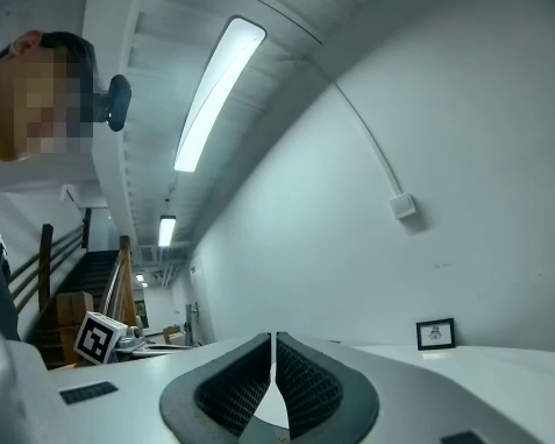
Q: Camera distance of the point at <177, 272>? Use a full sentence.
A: In this image, the depth of the point at <177, 272> is roughly 12.7 ft.
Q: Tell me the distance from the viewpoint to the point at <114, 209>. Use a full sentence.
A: The depth of the point at <114, 209> is 5.4 ft.
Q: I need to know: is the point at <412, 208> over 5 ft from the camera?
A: No.
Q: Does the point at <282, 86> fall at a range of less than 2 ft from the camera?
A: No.
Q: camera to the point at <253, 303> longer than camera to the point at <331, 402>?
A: Yes.
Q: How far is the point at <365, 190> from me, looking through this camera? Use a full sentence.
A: The z-distance from the camera to the point at <365, 190> is 2.6 ft.
